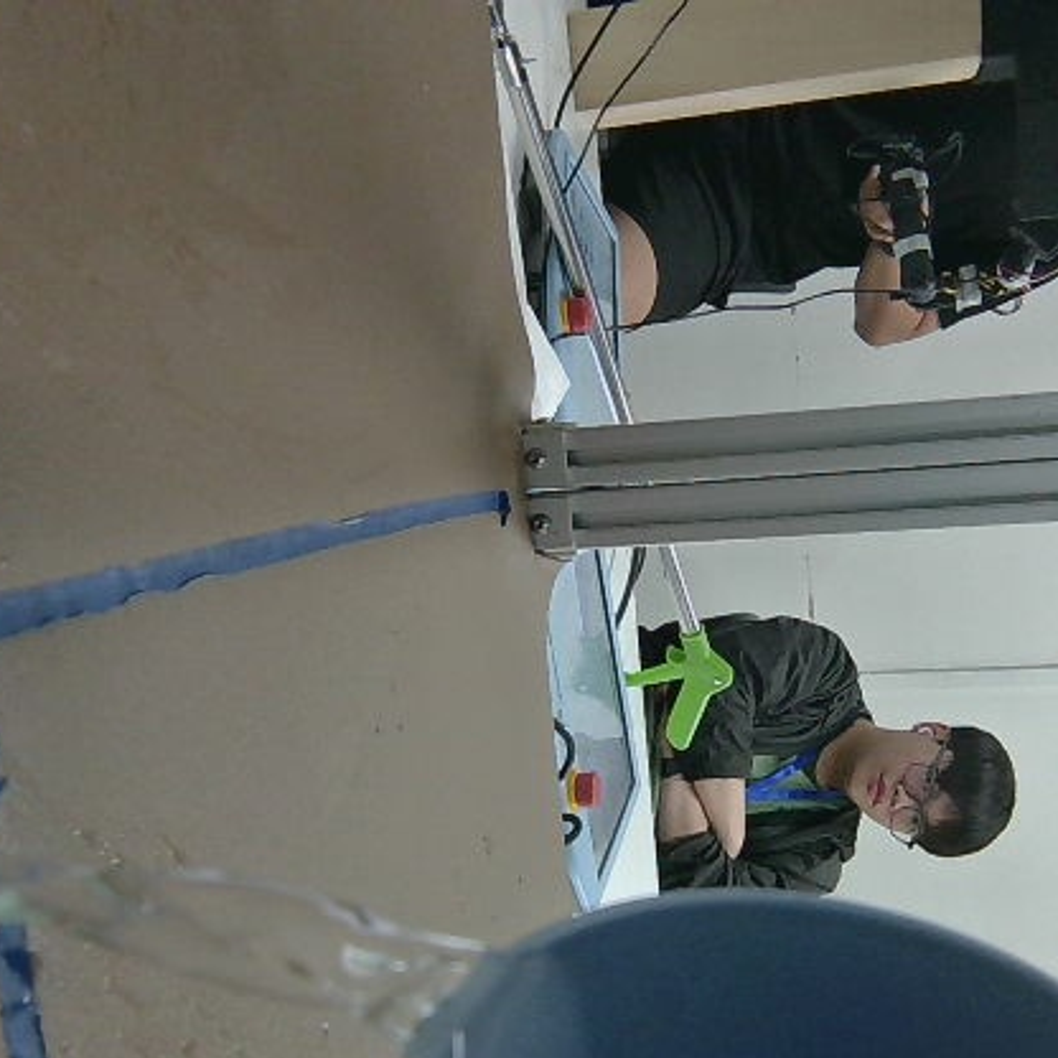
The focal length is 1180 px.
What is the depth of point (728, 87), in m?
1.169
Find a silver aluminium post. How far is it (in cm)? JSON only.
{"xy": [985, 459], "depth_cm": 55.2}
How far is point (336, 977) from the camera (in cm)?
37.7
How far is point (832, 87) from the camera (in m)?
1.182
